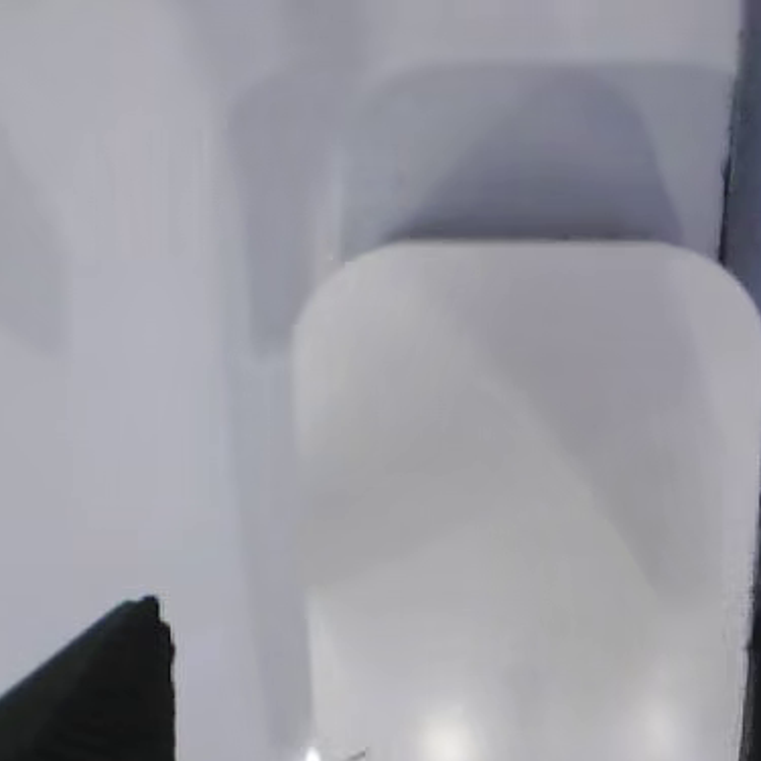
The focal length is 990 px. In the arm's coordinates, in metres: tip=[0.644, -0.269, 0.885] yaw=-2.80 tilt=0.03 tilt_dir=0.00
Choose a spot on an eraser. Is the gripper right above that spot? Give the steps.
Eraser: at (524, 609)
Going straight down, the gripper lands at: (460, 520)
Offset right in the picture: about 0.010 m
Offset up in the picture: about -0.015 m
Picture right, in the arm's axes = (cos(yaw), sin(yaw)) = (cos(-2.80), sin(-2.80)) = (-0.942, -0.335)
Picture up, in the arm's axes = (-sin(yaw), cos(yaw)) = (0.335, -0.942)
Move = offset right * picture right + offset up * picture up = 0.010 * (-0.942, -0.335) + (-0.015) * (0.335, -0.942) = (-0.014, 0.011) m
Target = tip + move = (0.644, -0.269) + (-0.014, 0.011) = (0.630, -0.258) m
Distance to move = sqrt((-0.014)^2 + 0.011^2) = 0.018 m
Lined up (within 0.02 m)? 0.018 < 0.02, so yes
